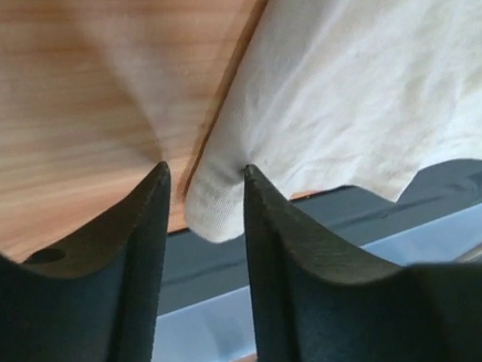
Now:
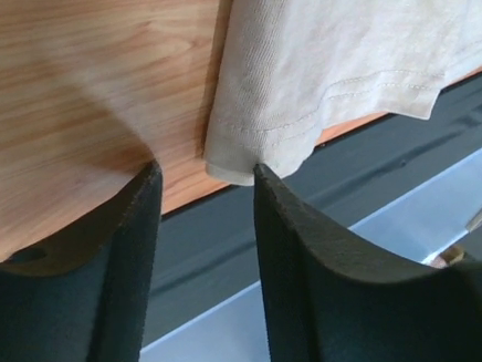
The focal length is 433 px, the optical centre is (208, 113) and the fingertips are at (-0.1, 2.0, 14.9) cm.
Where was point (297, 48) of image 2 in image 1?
[272, 138]
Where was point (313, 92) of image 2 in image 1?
[283, 172]
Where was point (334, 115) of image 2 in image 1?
[307, 185]
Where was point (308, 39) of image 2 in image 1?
[286, 131]
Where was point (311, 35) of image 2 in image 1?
[289, 129]
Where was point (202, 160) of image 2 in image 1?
[182, 208]
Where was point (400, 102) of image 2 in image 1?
[373, 181]
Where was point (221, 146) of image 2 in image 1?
[198, 204]
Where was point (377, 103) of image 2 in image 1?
[351, 178]
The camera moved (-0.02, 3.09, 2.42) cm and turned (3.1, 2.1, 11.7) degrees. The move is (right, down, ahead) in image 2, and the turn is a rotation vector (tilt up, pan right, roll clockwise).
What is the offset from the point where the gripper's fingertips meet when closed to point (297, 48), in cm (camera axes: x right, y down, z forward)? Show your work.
Match in image 1: (272, 138)
Lens distortion: small
Corrected for the turn = (272, 138) rotated by (-3.1, -2.1, -11.7) degrees = (262, 149)
Parallax in y = 149 - 48 = 101 px
Pixels from centre = 149 - 113 = 36 px
Depth = (focal length · move down - pixels from centre · move ahead) / parallax = (433 · 3.09 - 36 · 2.42) / 101 = (1337.97 - 87.12) / 101 = 1250.85 / 101 = 12.4 cm
Right of the camera = (x - centre x) · depth / focal length = (297 - 208) · 12.4 / 433 = 2.5 cm
Down from the camera = (y - centre y) · depth / focal length = (48 - 113) · 12.4 / 433 = -1.9 cm
From the fingertips = (right, down, depth) - fingertips = (2.5, -1.9, 12.4) - (-0.1, 2.0, 14.9) = (2.6, -3.9, -2.5) cm
Between the fingers? no
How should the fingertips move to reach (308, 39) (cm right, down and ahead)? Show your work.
Match in image 1: (286, 131)
Lens distortion: small
Corrected for the turn = (286, 131) rotated by (-3.1, -2.1, -11.7) degrees = (274, 140)
Parallax in y = 140 - 39 = 101 px
Pixels from centre = 140 - 113 = 27 px
Depth = (focal length · move down - pixels from centre · move ahead) / parallax = (433 · 3.09 - 27 · 2.42) / 101 = (1337.97 - 65.34) / 101 = 1272.63 / 101 = 12.6 cm
Right of the camera = (x - centre x) · depth / focal length = (308 - 208) · 12.6 / 433 = 2.9 cm
Down from the camera = (y - centre y) · depth / focal length = (39 - 113) · 12.6 / 433 = -2.2 cm
From the fingertips = (right, down, depth) - fingertips = (2.9, -2.2, 12.6) - (-0.1, 2.0, 14.9) = (3.0, -4.2, -2.3) cm
Between the fingers? no
